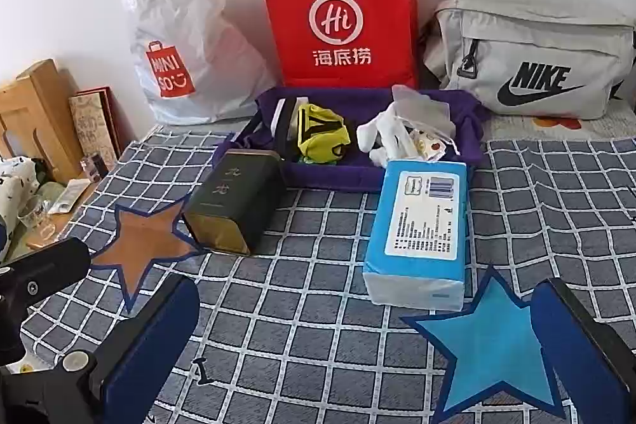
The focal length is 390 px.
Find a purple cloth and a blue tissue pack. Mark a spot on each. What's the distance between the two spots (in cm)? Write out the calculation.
Purple cloth: pixel (352, 173), depth ≈ 47.4 cm
Blue tissue pack: pixel (415, 257), depth ≈ 33.6 cm
Offset in the image plane ≈ 9.3 cm
Depth offset = 47.4 − 33.6 = 13.8 cm
Straight-line distance = √(offset in the image plane² + depth offset²) = √(9.3² + 13.8²) = 16.6 cm
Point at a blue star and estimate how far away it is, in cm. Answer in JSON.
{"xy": [490, 346], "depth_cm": 30.9}
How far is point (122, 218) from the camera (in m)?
0.482
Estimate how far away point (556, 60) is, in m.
0.536
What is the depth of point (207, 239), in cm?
42.6
